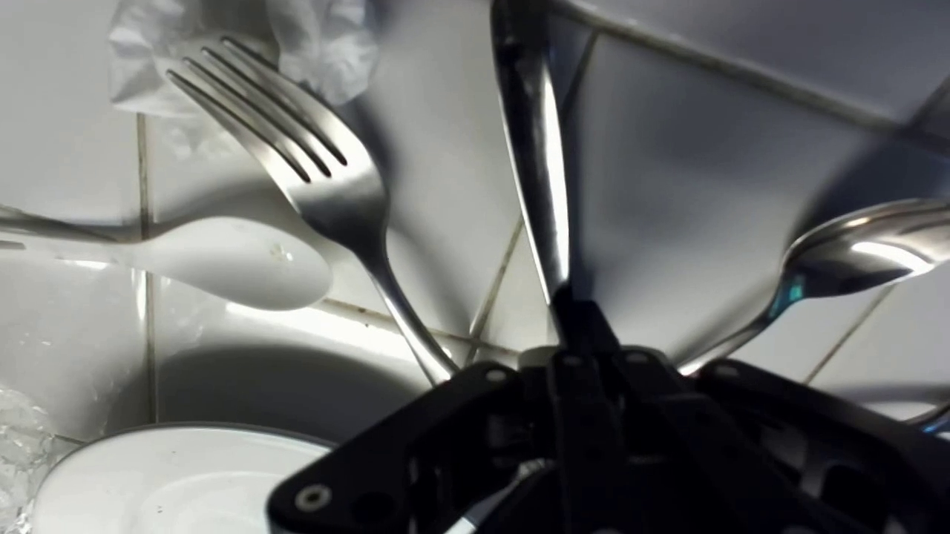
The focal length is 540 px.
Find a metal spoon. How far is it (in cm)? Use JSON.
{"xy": [879, 245], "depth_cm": 13.7}
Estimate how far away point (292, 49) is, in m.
0.12
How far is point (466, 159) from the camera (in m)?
0.15
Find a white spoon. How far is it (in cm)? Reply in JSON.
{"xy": [232, 256], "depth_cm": 16.6}
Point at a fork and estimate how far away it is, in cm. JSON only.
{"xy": [285, 127], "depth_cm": 13.1}
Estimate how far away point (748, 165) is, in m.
0.14
